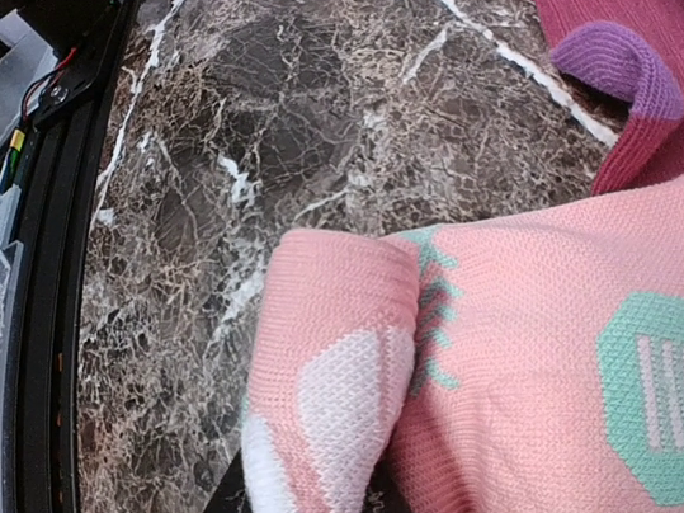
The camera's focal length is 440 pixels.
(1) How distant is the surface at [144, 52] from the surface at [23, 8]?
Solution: 114 millimeters.
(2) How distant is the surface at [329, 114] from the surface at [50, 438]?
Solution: 163 millimeters.
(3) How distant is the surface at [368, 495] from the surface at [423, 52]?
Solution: 146 millimeters.
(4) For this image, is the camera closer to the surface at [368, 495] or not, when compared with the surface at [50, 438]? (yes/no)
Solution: Yes.
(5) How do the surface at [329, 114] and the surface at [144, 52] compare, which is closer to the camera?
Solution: The surface at [329, 114].
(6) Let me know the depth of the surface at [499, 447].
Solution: 77 millimeters.
